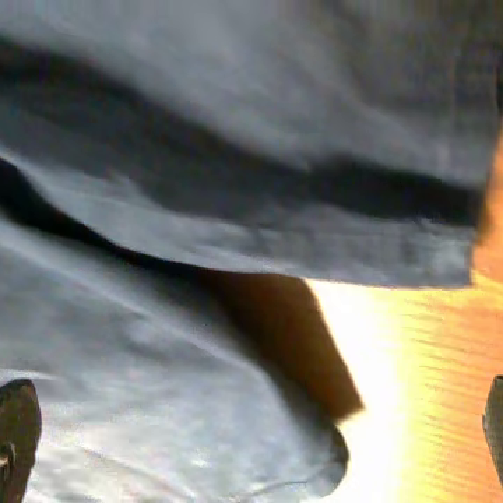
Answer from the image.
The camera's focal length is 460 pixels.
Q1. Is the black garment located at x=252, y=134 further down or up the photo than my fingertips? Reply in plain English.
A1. The black garment located at x=252, y=134 is further up in the photo.

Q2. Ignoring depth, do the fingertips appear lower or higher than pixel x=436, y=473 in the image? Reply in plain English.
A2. In the image, the fingertips appear higher than pixel x=436, y=473.

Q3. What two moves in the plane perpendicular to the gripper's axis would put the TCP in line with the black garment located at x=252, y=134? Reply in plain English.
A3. To line the gripper up with the black garment located at x=252, y=134 in its own frame, it should move 3 millimetres left and 38 millimetres up.

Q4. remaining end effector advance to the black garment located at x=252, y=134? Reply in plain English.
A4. The axial distance from the jaws to the black garment located at x=252, y=134 is 108 millimetres.

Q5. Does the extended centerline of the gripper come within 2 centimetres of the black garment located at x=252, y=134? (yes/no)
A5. no

